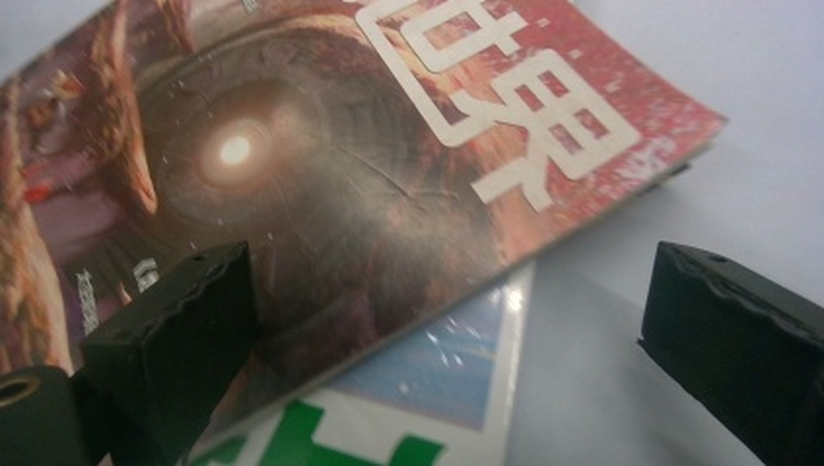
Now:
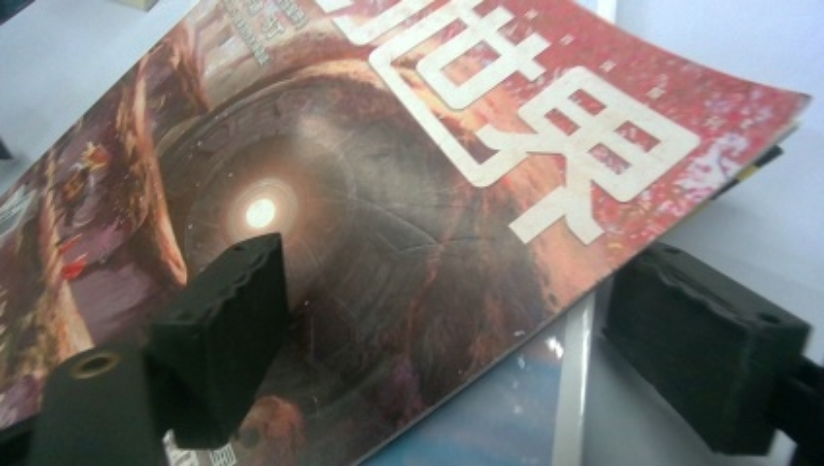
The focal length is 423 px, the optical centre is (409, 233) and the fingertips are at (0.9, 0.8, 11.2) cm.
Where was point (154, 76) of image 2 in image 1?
[136, 13]
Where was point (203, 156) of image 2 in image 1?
[184, 95]
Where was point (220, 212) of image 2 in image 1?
[196, 148]
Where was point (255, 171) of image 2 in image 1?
[234, 112]
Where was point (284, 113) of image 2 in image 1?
[269, 60]
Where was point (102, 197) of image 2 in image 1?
[72, 126]
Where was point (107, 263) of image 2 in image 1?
[74, 189]
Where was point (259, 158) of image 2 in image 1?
[240, 100]
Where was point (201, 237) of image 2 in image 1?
[174, 170]
